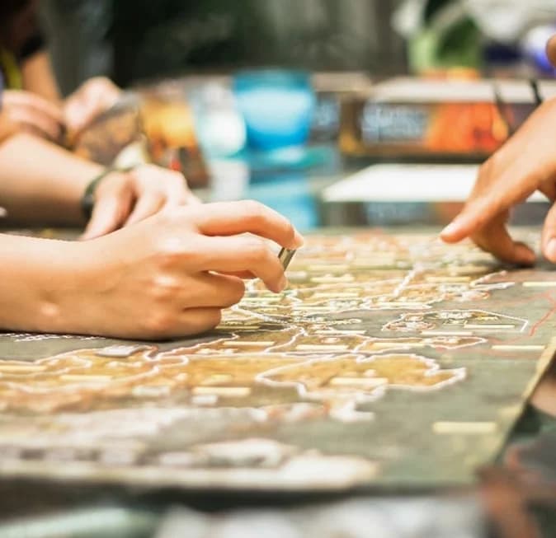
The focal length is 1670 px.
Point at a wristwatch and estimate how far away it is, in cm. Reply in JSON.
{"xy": [92, 188], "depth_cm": 148.2}
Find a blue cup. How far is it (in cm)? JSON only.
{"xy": [275, 107], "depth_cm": 197.1}
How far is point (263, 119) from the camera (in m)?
1.986
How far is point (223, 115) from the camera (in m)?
1.991
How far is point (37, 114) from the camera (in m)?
1.712
